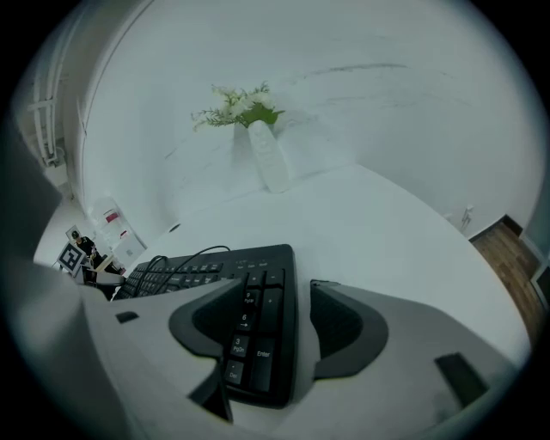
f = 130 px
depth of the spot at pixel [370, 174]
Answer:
approx. 10.5 inches
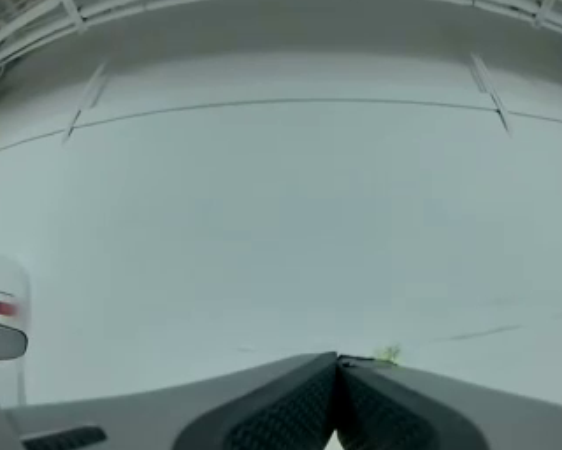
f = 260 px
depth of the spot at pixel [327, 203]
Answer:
approx. 40.4 inches
